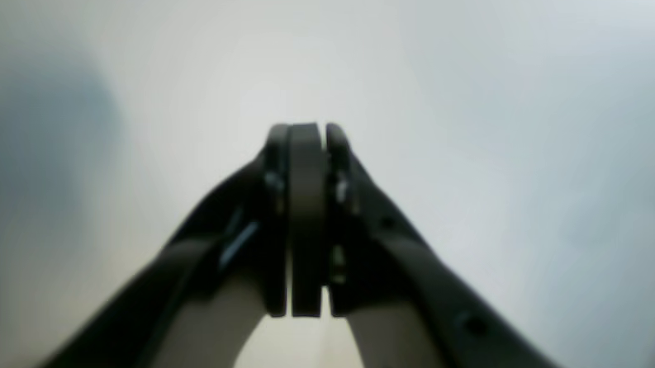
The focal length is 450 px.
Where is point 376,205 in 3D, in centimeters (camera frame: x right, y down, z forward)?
(1.0, 0.4, 9.1)

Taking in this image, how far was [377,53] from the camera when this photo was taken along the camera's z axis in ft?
0.789

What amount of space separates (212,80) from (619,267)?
0.215 m

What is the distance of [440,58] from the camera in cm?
23.8

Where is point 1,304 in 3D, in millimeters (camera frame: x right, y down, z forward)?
(-160, 59, 211)

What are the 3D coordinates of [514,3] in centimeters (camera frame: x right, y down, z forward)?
(9.9, -9.7, 24.5)

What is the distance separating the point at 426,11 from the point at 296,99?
86 millimetres

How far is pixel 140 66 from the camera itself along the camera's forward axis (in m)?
0.243

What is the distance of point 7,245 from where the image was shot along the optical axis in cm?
21.8

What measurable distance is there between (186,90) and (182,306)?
0.194 metres

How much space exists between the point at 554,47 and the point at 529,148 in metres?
0.059

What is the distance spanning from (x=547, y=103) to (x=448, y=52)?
2.16 inches

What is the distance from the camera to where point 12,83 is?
24.1 centimetres

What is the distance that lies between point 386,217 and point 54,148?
0.215 metres

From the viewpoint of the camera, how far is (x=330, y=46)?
0.243m

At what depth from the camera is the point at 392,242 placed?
0.080 meters

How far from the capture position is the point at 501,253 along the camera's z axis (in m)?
0.209

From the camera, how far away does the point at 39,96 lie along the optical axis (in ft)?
0.787
